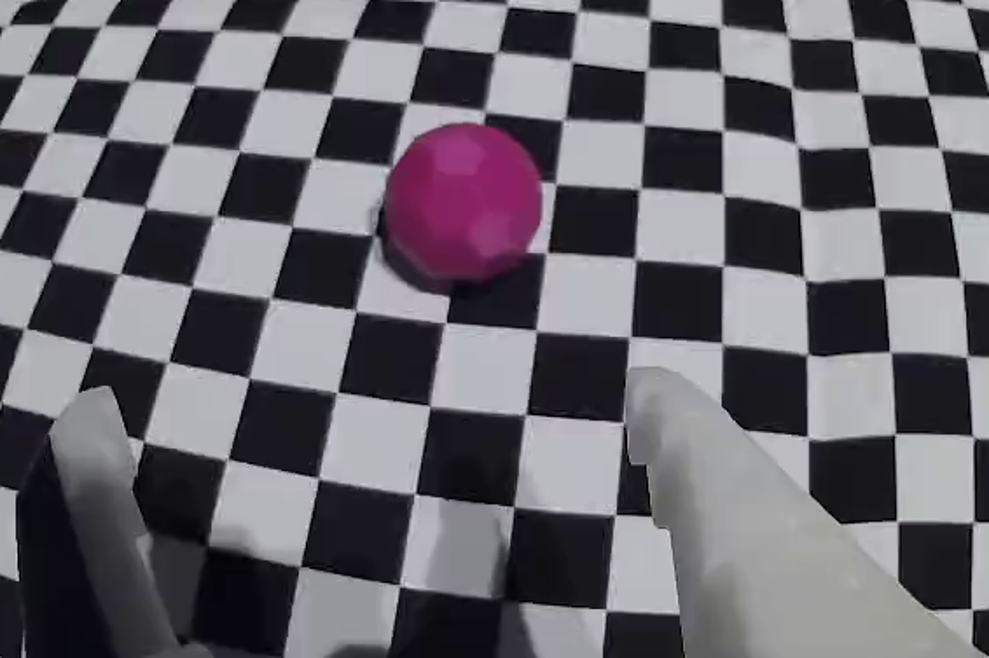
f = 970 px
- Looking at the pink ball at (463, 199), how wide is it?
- 32 millimetres
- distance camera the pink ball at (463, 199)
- 191 millimetres
